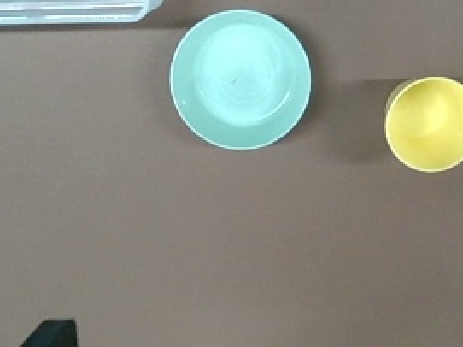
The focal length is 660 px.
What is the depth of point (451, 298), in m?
0.637
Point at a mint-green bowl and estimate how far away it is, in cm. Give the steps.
Pixel: (238, 77)
Opposite edges: (171, 80), (310, 80)
Size in pixels = 310 - 171 = 139 px
True size ≈ 12.0 cm
Distance from the camera = focal length × true size / size in pixels = 660 × 12.0 / 139 = 57.0 cm
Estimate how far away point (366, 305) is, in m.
0.637
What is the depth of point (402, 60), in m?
0.601
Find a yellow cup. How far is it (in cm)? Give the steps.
Pixel: (433, 113)
Opposite edges: (433, 77), (433, 171)
Size in pixels = 171 - 77 = 94 px
True size ≈ 8.4 cm
Distance from the camera = focal length × true size / size in pixels = 660 × 8.4 / 94 = 59.0 cm
